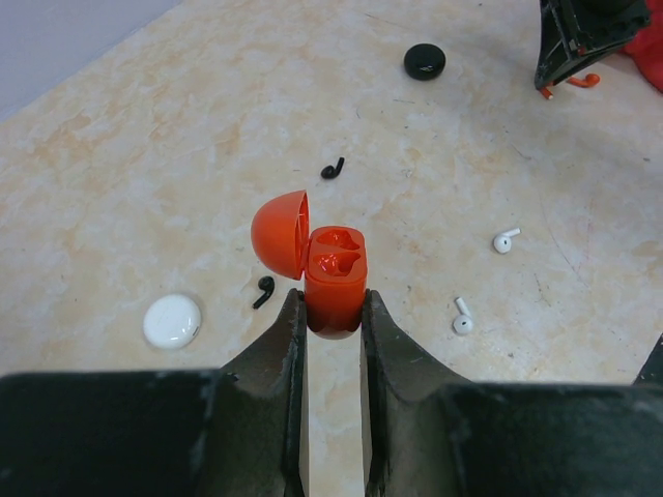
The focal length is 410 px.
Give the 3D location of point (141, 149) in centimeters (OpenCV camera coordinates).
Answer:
(-22.4, -11.4, 46.2)

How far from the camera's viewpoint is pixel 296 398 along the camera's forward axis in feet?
0.325

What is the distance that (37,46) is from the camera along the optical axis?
486 mm

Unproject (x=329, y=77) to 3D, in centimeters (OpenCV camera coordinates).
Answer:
(-0.8, -21.0, 49.3)

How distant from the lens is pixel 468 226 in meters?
0.393

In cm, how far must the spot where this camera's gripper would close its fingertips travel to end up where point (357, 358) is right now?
21.0

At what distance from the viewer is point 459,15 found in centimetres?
52.9

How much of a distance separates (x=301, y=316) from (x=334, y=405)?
23.6 centimetres

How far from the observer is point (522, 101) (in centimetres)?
45.7

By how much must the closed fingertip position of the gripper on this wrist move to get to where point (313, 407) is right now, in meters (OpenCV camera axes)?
(-0.020, 0.110, 0.181)

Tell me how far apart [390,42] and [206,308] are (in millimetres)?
395

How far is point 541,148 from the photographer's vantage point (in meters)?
0.428

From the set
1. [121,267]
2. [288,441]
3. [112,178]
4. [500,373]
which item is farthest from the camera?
[112,178]

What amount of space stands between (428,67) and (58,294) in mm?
461

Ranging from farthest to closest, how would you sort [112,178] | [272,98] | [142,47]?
[142,47]
[272,98]
[112,178]

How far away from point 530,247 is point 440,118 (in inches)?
6.95

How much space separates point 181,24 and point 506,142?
460 mm

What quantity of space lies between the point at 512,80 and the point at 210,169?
364 mm

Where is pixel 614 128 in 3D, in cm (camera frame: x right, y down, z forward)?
(30.1, -13.0, 43.3)

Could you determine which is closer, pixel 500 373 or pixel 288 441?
pixel 288 441

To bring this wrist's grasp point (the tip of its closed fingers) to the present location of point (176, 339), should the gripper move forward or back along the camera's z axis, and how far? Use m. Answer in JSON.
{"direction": "forward", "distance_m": 0.196}

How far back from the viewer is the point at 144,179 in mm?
443

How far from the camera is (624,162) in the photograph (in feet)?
1.357

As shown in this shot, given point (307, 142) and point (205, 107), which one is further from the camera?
point (205, 107)

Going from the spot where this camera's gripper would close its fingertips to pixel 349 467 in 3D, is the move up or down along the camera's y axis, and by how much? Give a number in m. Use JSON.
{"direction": "down", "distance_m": 0.149}

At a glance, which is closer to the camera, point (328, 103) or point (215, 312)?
point (215, 312)

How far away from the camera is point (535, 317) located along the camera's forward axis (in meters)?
0.351
